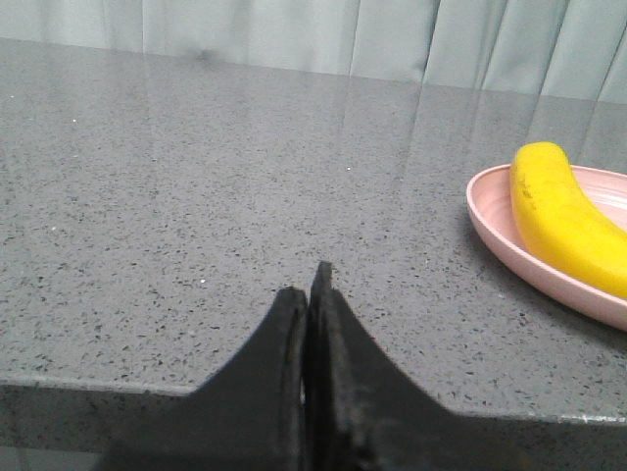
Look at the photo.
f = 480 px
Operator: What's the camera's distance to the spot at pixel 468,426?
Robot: 6.4 cm
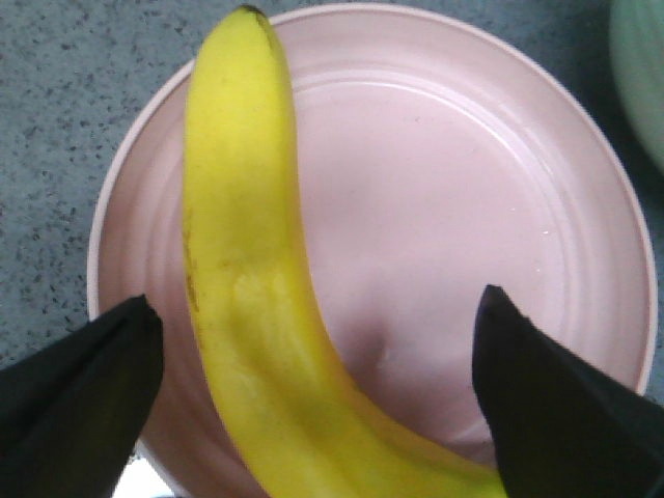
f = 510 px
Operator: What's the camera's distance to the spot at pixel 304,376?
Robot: 13.7 cm
